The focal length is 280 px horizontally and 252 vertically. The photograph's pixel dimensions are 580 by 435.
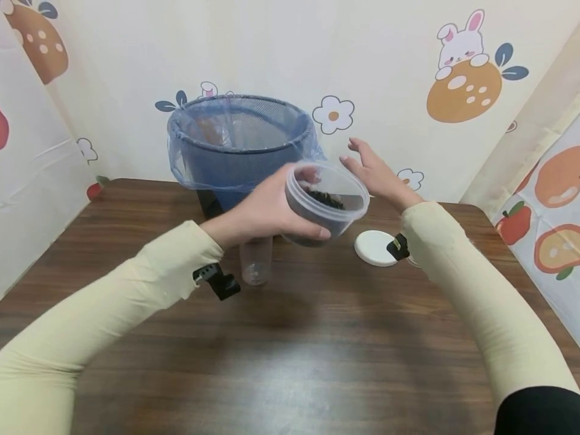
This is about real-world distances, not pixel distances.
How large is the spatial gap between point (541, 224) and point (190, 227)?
69.8cm

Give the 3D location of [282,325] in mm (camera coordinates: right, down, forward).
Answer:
(-13, 202, 470)

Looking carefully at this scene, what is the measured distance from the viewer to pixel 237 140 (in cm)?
60.5

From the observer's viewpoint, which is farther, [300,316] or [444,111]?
[444,111]

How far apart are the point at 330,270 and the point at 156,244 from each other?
375mm

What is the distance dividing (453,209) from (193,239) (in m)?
0.732

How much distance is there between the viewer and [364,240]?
0.618m

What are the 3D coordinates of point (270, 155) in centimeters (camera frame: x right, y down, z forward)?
(-3.0, -10.4, 42.8)

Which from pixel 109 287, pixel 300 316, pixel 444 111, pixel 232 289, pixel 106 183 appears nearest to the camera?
pixel 109 287

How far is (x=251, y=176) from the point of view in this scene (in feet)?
1.494

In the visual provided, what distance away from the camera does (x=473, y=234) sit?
69.7 cm

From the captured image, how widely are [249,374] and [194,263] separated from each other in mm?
255

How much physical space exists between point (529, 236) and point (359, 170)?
47.8 cm

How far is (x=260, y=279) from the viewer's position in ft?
1.797

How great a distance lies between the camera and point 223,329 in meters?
0.459

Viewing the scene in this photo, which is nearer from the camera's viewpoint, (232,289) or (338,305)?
(232,289)

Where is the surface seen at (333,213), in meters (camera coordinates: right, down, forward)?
(0.046, -0.005, 0.298)

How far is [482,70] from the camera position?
519 millimetres

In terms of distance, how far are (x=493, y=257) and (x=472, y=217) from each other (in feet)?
0.506

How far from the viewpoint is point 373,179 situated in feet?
1.322

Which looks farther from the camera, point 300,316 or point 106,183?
point 106,183

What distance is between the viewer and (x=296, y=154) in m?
0.444

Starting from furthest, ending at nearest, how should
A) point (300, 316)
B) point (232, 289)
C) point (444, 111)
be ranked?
1. point (444, 111)
2. point (300, 316)
3. point (232, 289)
